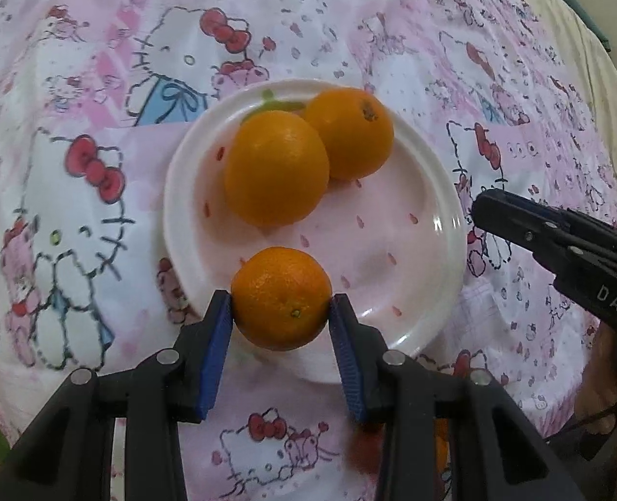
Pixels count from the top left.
The z-distance from the camera to the blurred red fruit at (363, 448) is 163 millimetres.
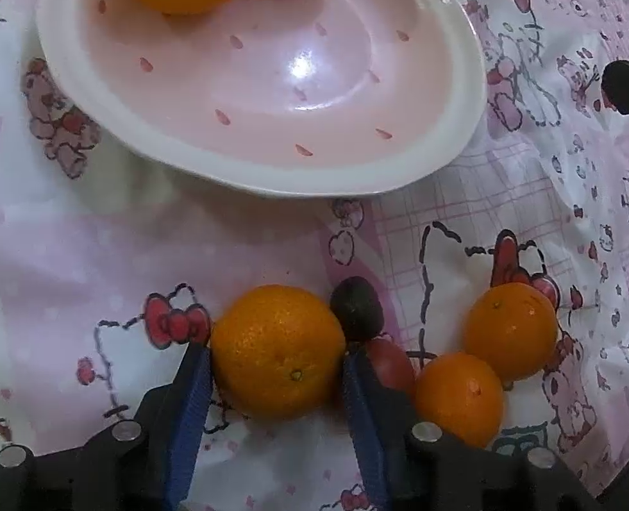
The z-distance from the camera to the red fruit at (392, 362) is 133 millimetres.
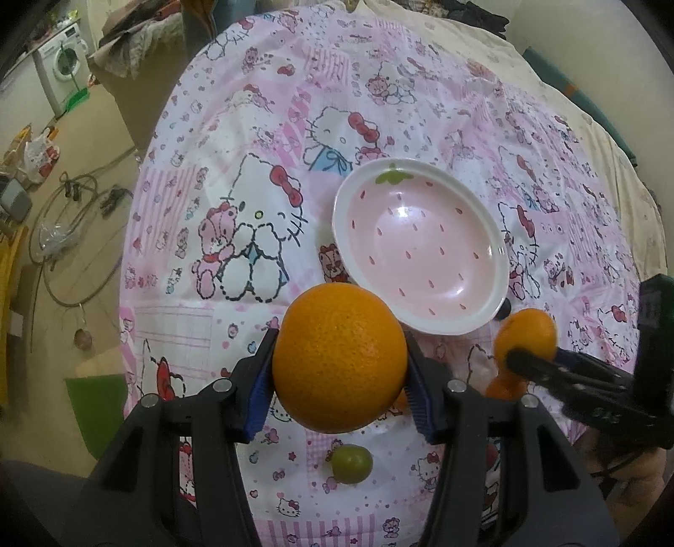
The z-distance from the camera to pixel (381, 181) is 265 millimetres.
